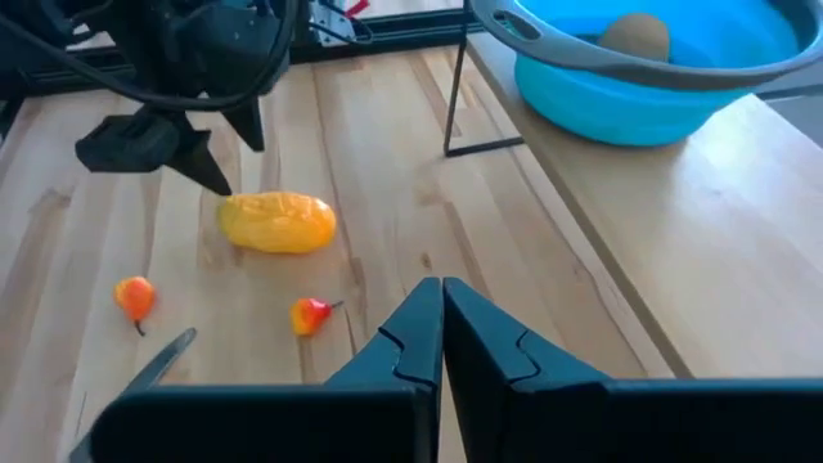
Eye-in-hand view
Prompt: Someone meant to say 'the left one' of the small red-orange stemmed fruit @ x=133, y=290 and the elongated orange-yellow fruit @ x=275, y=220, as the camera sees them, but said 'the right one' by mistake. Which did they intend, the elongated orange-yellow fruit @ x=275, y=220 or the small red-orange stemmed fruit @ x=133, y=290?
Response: The small red-orange stemmed fruit

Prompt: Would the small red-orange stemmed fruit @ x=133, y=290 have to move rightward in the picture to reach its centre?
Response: Yes

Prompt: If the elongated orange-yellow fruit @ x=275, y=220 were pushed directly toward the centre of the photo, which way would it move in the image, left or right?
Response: Right

